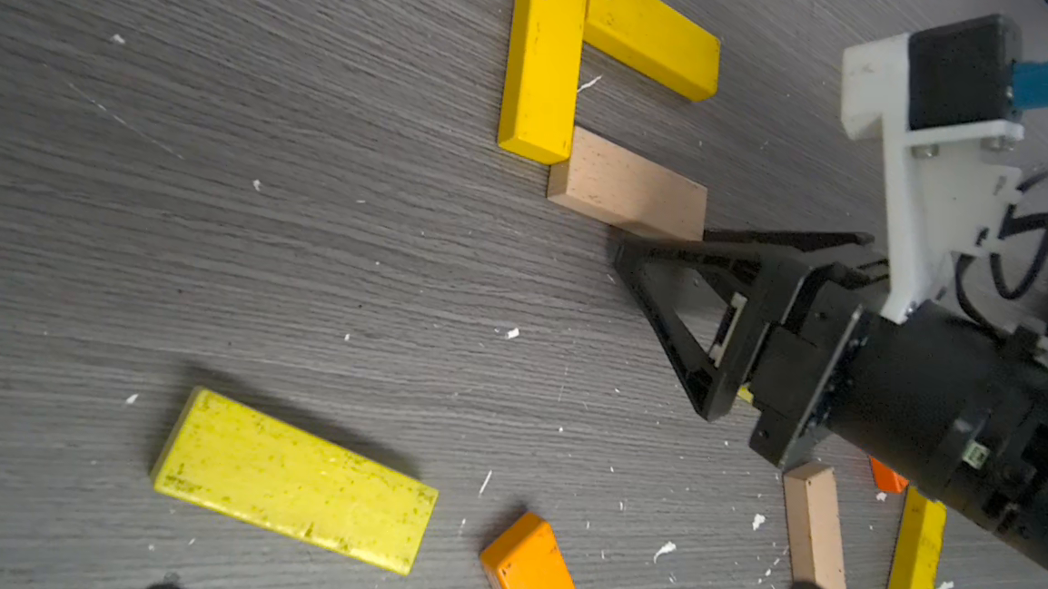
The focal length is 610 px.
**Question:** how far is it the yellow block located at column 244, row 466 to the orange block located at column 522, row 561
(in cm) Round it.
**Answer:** around 11 cm

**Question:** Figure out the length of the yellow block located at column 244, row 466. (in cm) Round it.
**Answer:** around 9 cm

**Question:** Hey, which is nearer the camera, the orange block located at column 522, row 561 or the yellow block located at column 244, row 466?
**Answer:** the yellow block

